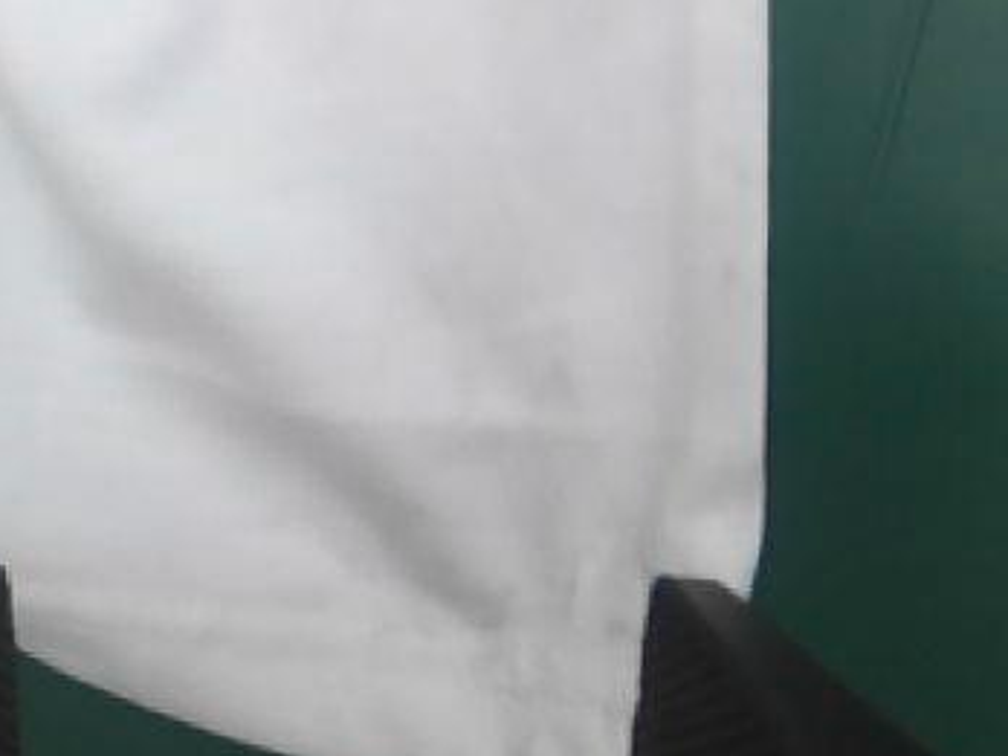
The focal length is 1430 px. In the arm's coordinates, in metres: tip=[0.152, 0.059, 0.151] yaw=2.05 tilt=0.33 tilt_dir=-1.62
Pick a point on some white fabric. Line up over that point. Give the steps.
White fabric: at (143, 140)
Where the gripper would land: (479, 430)
Offset right in the picture ≈ -0.047 m
Offset up in the picture ≈ 0.038 m
Picture right, in the arm's axes = (cos(yaw), sin(yaw)) = (cos(2.05), sin(2.05)) = (-0.461, 0.887)
Picture up, in the arm's axes = (-sin(yaw), cos(yaw)) = (-0.887, -0.461)
Move = offset right × picture right + offset up × picture up = -0.047 × (-0.461, 0.887) + 0.038 × (-0.887, -0.461) = (-0.012, -0.059) m
Target = tip + move = (0.152, 0.059) + (-0.012, -0.059) = (0.140, 0.000) m
Distance to move = √((-0.012)² + (-0.059)²) = 0.060 m
Lined up before the move (within 0.02 m)? 0.060 ≥ 0.02, so no
